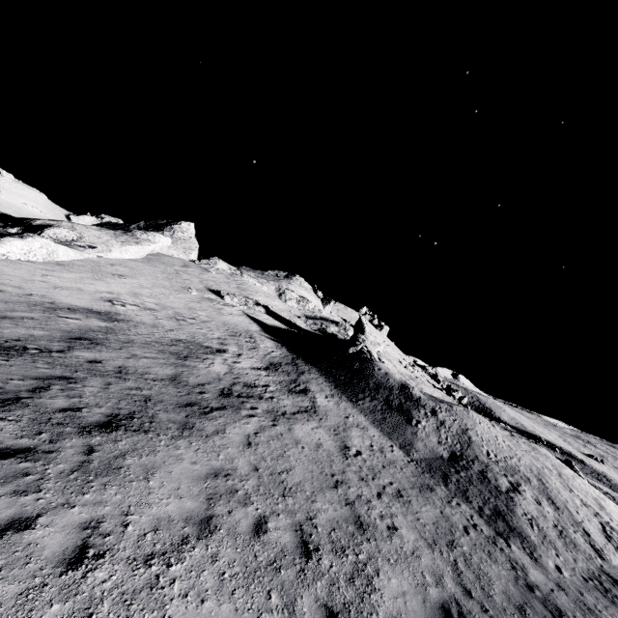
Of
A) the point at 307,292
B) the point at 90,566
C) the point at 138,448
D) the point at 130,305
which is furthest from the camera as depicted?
the point at 307,292

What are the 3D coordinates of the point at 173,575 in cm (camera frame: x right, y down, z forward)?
(-211, 415, 480)

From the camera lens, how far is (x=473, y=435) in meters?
18.9

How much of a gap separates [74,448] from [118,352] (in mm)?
7363

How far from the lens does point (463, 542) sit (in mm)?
9227

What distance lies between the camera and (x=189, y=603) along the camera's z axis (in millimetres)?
4504

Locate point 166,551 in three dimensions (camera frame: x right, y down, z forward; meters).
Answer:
(-2.38, 4.05, 5.16)

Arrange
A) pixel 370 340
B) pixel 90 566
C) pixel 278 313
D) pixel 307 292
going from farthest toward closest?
1. pixel 307 292
2. pixel 278 313
3. pixel 370 340
4. pixel 90 566

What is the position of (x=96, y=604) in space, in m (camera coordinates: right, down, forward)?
(-2.75, 3.83, 3.99)

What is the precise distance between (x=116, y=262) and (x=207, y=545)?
1084 inches

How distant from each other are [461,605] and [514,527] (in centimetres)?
637

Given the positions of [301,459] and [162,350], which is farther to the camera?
[162,350]

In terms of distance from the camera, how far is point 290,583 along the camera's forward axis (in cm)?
554

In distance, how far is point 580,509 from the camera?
1545cm

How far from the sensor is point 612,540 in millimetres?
13906

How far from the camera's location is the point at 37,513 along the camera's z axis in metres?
4.88

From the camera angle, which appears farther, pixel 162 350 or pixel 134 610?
pixel 162 350

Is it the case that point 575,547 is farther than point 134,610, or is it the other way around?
point 575,547

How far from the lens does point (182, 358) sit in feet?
52.1

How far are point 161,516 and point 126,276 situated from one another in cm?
2308

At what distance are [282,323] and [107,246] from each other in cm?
1834

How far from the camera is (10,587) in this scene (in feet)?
12.4

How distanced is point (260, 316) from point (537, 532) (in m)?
26.8
